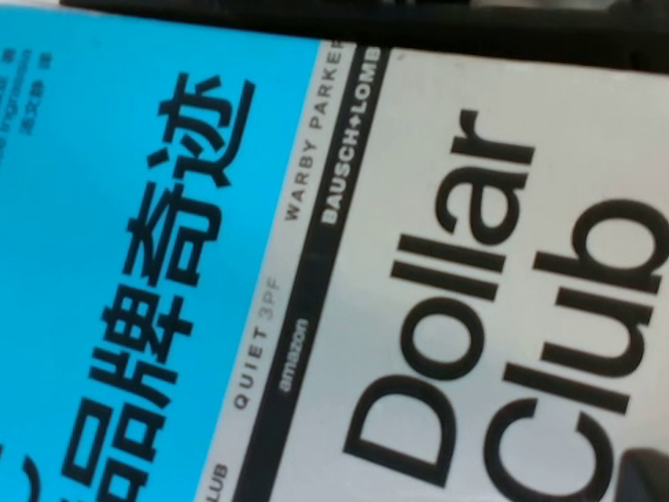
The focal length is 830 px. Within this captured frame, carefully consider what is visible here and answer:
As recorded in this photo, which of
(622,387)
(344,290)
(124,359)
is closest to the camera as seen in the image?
(622,387)

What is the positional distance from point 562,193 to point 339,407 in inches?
2.40

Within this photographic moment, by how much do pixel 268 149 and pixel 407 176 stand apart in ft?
0.114

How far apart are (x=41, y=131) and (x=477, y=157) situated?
0.118 metres

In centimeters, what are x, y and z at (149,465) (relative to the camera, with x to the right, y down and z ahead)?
(-4.2, 4.8, 18.6)

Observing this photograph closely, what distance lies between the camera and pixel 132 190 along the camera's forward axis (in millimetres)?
204

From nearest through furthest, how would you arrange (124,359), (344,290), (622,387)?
(622,387)
(344,290)
(124,359)

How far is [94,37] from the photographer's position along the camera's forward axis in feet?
0.716

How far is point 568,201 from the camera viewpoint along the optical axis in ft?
0.513

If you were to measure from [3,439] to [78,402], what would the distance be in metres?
0.025

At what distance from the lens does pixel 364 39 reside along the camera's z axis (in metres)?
0.190

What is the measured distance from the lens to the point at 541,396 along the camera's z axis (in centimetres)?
15.2

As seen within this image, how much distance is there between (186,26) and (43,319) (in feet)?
0.263

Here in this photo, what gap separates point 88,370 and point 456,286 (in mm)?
93

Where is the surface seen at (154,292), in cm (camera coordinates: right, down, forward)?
(-4.2, 1.0, 19.5)

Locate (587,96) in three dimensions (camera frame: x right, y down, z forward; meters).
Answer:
(0.048, -0.029, 0.159)

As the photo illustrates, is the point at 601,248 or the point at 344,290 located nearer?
the point at 601,248

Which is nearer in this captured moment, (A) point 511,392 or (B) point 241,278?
(A) point 511,392

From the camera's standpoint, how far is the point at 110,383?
19.5 centimetres

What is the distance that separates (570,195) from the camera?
6.16 inches

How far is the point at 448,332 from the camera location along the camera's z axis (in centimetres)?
16.2

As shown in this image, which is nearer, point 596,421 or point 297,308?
point 596,421

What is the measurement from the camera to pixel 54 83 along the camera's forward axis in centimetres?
22.2
